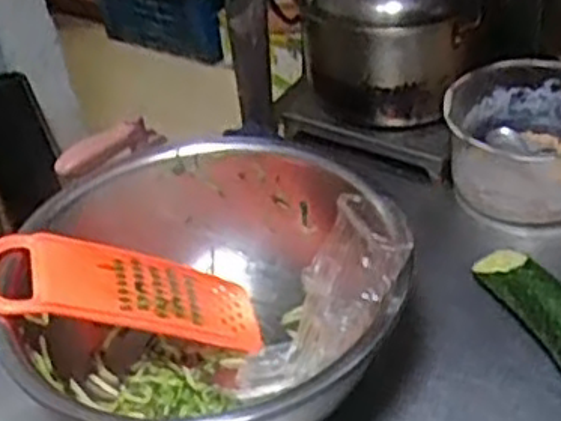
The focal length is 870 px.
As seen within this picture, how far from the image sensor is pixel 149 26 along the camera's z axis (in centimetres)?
276.1

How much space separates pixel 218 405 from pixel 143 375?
97 mm

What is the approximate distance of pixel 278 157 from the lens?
812mm

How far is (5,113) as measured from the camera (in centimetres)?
183.6

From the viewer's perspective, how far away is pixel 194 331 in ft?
2.47

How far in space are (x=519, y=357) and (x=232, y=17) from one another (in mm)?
483

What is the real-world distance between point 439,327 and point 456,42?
0.32m

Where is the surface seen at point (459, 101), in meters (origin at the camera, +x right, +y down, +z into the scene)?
(0.187, -0.112, 0.920)

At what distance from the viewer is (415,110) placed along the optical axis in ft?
3.11

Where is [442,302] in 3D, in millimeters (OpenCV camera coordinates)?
(150, 85, 794)

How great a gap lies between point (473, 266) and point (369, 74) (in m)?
0.23

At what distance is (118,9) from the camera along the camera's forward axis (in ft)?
9.11

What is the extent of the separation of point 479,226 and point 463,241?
0.97 inches

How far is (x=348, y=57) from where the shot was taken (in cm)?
91.5

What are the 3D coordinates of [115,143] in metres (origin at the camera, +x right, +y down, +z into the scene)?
(-0.201, -0.080, 1.094)

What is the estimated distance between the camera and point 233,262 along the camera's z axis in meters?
0.85

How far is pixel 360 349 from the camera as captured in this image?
2.019ft

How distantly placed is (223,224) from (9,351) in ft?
0.92
